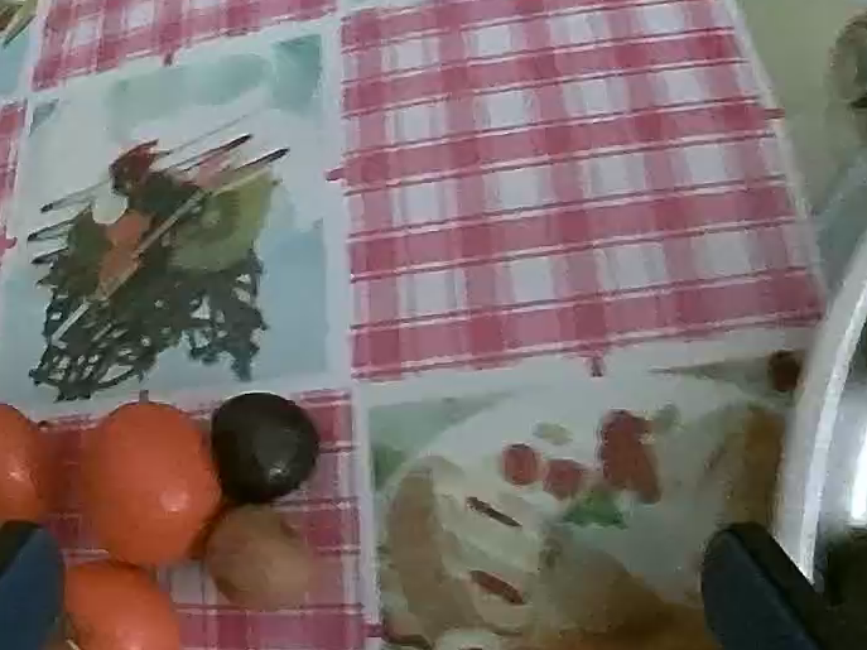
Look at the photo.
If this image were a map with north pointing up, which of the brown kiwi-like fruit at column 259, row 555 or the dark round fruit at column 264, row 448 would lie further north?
the dark round fruit
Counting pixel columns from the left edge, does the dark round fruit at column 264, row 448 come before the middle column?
yes
